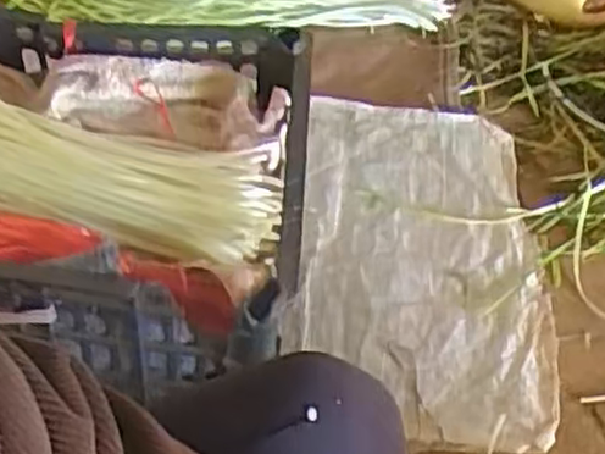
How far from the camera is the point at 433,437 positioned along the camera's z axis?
0.85m

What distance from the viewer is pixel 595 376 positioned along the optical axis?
921 mm

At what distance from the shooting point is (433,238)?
1.03m

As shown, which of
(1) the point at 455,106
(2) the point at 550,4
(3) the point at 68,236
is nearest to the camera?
(3) the point at 68,236

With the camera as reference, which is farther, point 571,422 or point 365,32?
point 365,32

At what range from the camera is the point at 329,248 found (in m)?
1.00

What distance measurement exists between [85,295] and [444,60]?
0.77 m

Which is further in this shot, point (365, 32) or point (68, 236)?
point (365, 32)

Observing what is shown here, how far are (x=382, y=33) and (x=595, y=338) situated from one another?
550mm

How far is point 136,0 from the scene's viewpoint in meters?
1.24

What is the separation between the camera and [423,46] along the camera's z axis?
126.1cm

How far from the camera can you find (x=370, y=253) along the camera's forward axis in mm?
1013

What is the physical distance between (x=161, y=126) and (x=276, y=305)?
0.25 meters

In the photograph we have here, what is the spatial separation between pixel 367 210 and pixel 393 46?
316 mm

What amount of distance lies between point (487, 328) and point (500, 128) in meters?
0.31

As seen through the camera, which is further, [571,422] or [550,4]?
[550,4]

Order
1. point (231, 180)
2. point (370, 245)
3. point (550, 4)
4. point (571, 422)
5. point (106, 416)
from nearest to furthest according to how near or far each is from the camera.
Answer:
1. point (106, 416)
2. point (231, 180)
3. point (571, 422)
4. point (370, 245)
5. point (550, 4)

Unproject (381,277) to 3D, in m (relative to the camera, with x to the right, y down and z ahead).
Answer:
(0.089, 0.058, 1.000)

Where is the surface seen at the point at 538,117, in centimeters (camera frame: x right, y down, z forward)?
(30.9, -14.2, 116.8)

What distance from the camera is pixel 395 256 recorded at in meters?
1.01

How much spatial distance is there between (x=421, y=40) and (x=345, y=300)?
0.46 m

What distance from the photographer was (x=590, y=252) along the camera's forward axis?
40.93 inches

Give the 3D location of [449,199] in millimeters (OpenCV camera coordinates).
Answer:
(180, -33, 1084)
